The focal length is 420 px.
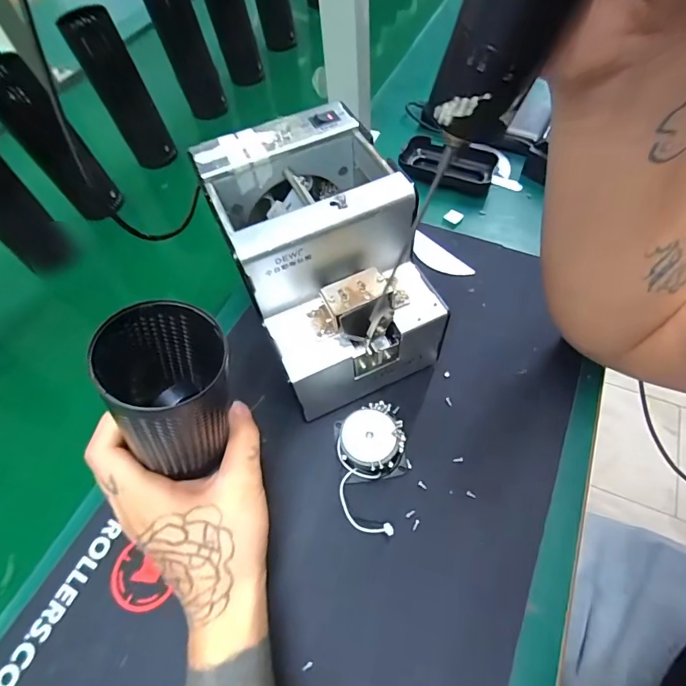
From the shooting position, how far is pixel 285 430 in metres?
0.340

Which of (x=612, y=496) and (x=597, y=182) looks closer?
(x=597, y=182)

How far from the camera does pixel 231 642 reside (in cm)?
21.1

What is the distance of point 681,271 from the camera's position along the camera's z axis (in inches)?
9.41

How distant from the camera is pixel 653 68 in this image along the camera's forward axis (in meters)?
0.148

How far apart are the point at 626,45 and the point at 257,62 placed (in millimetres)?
691

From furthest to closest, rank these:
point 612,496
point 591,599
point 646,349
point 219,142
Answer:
point 612,496
point 591,599
point 219,142
point 646,349

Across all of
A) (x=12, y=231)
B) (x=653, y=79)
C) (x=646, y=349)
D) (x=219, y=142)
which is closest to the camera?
(x=653, y=79)

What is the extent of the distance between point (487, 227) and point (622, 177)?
0.890 feet

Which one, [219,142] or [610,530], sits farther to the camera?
[610,530]

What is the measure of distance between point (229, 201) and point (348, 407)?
0.610 ft

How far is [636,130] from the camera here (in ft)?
0.561

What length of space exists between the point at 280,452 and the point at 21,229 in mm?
392

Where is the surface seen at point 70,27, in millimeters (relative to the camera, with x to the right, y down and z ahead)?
(-292, -337, 448)

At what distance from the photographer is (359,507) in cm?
30.5

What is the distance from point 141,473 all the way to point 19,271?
38.9cm

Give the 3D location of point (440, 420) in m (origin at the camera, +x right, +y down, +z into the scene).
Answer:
(0.079, 0.063, 0.341)

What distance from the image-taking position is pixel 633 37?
0.139 metres

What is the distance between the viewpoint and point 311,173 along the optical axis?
32.7 centimetres

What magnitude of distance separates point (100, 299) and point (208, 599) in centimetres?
44.0

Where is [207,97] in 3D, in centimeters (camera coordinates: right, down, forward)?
(-20.2, -36.6, 62.4)

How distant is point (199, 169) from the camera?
296mm

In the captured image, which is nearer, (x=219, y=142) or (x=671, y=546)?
(x=219, y=142)
